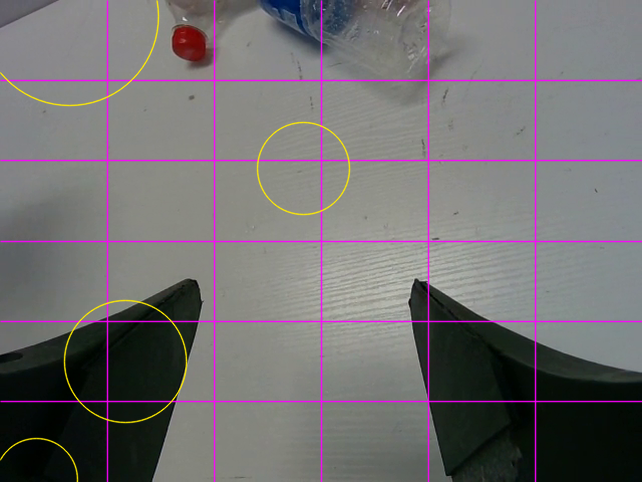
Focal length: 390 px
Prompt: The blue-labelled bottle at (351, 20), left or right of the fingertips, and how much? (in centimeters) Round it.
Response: 3 cm to the right

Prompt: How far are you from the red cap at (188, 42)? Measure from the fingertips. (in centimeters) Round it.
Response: 32 cm

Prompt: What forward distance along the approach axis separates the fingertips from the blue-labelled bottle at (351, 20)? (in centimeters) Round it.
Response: 27 cm

